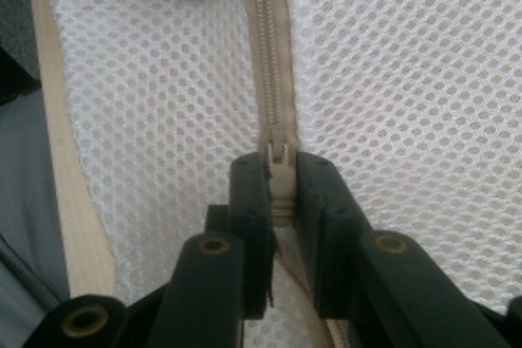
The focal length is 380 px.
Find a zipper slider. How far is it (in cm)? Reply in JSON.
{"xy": [281, 154], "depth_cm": 9.8}
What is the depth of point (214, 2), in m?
0.13
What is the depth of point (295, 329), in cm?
9.7
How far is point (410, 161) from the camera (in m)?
0.12
